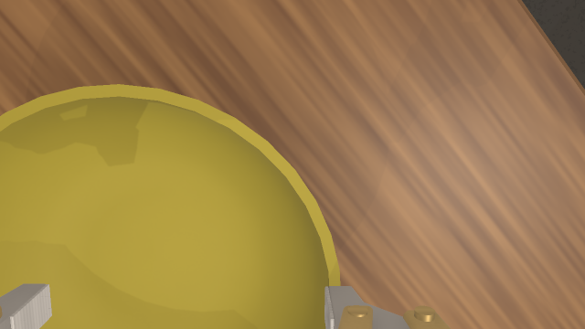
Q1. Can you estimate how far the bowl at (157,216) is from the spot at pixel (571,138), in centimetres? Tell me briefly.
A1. Roughly 13.6 cm.

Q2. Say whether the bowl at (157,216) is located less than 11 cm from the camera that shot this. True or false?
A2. False.

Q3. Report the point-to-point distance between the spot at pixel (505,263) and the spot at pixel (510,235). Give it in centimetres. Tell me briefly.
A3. Somewhere around 1.0 cm.

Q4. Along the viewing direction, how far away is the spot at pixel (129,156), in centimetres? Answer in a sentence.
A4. It's about 15.3 cm away.

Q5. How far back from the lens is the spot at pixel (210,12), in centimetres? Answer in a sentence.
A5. That's 15.2 cm.

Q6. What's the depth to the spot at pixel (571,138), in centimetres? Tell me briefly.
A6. About 16.0 cm from the camera.

